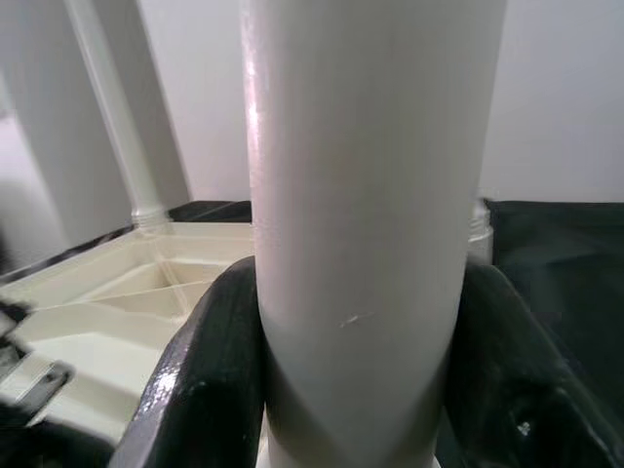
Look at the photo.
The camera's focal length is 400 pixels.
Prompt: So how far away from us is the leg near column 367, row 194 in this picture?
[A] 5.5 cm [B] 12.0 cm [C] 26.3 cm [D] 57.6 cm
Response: [A]

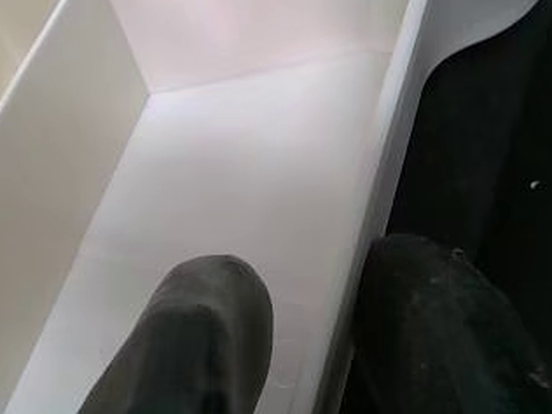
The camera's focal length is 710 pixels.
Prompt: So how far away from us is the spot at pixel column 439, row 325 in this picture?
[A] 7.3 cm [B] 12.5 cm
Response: [A]

